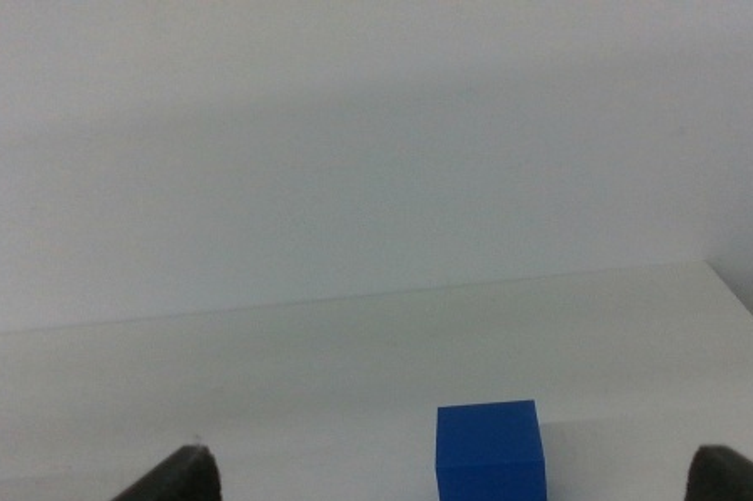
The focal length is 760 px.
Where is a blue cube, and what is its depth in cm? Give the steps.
Pixel: (490, 454)
Endpoints: (436, 478), (544, 471)
Span in pixels = sqrt((544 - 436)^2 + (478 - 471)^2) = 108 px
True span: about 4.8 cm
Depth = focal length * true span / span in pixels = 760 * 4.8 / 108 = 33.8 cm
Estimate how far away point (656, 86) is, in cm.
59.6
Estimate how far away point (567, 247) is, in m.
0.66
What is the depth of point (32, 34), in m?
0.59
